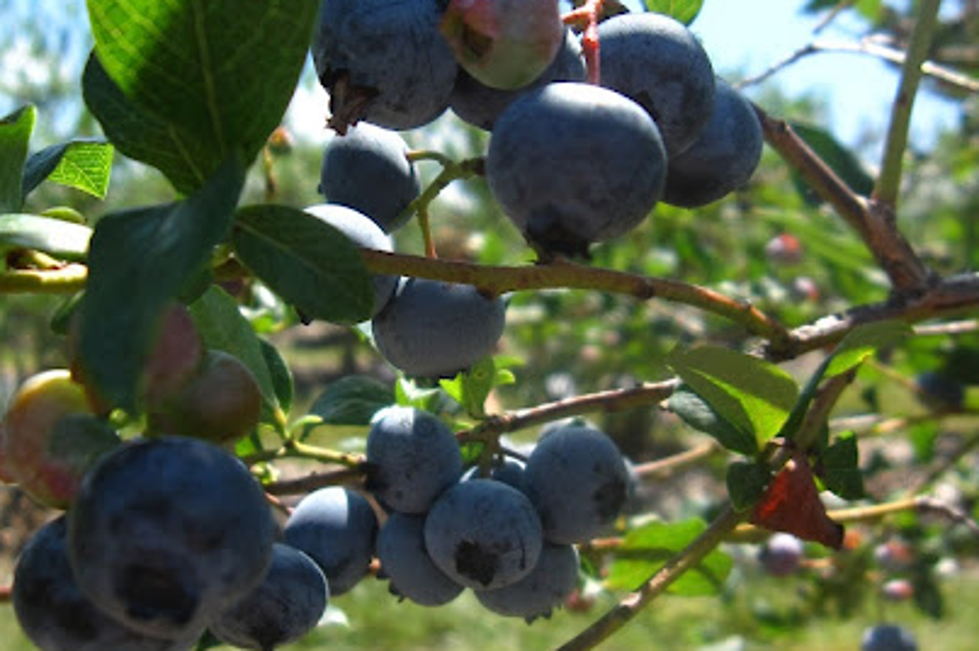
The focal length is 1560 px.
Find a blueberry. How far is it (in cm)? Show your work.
Position in the image: (168, 535)
Opposite edges: (76, 579), (261, 491)
Span in the image = sqrt((261 - 76)^2 + (579 - 491)^2) = 205 px
Real span ≈ 1.6 cm
Distance from the camera = focal length * real span / span in the image = 1560 * 1.6 / 205 = 12.2 cm
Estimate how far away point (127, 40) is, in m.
0.13
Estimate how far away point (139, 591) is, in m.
0.12
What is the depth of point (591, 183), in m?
0.14
